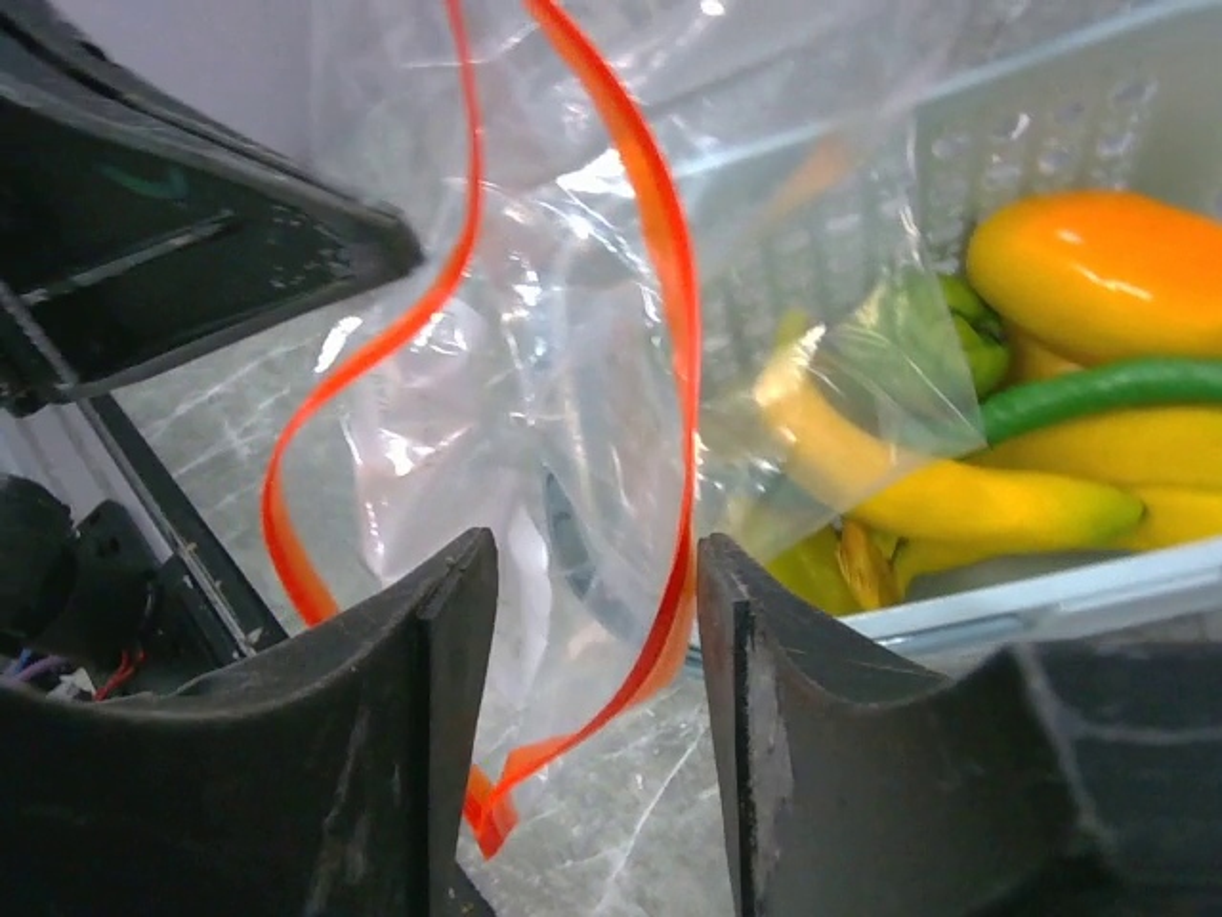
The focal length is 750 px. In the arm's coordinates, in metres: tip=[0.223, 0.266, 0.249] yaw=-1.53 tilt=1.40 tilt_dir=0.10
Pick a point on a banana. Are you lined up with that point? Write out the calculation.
Banana: at (1131, 447)
Spot straight below the gripper: (772, 726)
Offset right in the image ≈ 0.149 m
Offset up in the image ≈ 0.076 m
Image right, in the arm's axes = (cos(yaw), sin(yaw)) = (cos(-1.53), sin(-1.53)) = (0.041, -0.999)
Image up, in the arm's axes = (-sin(yaw), cos(yaw)) = (0.999, 0.041)
Move = offset right · image right + offset up · image up = 0.149 · (0.041, -0.999) + 0.076 · (0.999, 0.041) = (0.082, -0.146) m
Goal = tip + move = (0.223, 0.266) + (0.082, -0.146) = (0.305, 0.120) m
Distance to move = √(0.082² + (-0.146)²) = 0.167 m
Lined up (within 0.02 m)? 0.167 ≥ 0.02, so no
